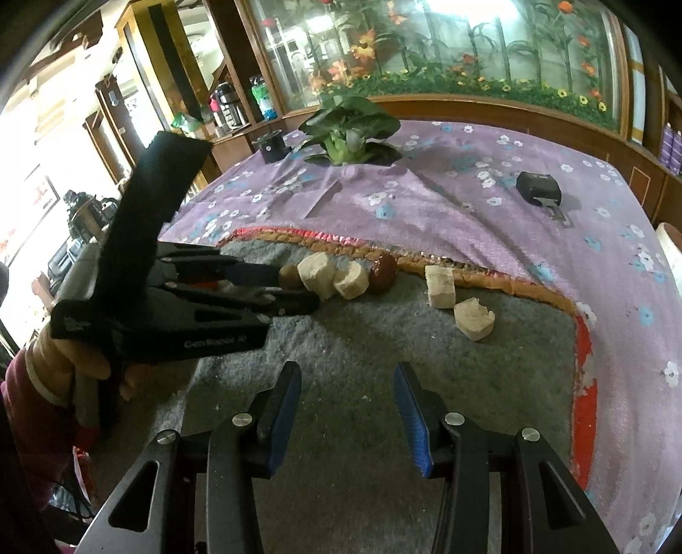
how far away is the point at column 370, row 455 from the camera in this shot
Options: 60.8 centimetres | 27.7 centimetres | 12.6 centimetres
12.6 centimetres
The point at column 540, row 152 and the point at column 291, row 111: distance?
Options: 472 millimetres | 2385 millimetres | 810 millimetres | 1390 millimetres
1390 millimetres
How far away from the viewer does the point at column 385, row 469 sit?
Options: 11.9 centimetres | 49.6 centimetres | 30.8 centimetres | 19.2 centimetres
11.9 centimetres
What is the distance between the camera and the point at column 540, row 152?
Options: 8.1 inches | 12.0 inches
12.0 inches
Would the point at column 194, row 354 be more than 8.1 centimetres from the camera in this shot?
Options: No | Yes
Yes
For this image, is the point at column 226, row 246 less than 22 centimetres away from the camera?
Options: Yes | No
No
